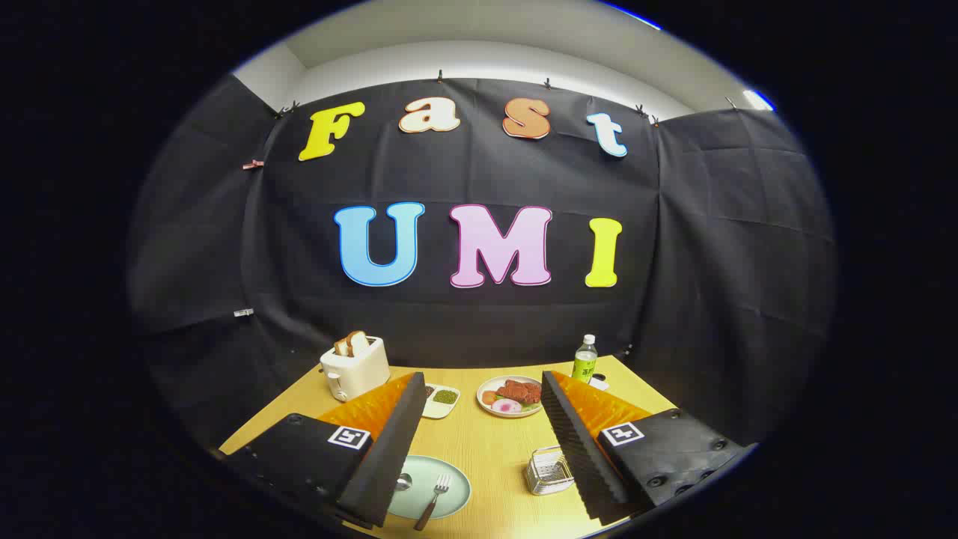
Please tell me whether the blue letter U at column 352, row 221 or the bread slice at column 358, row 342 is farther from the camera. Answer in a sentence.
It would be the blue letter U.
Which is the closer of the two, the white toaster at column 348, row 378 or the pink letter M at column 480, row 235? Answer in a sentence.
It's the white toaster.
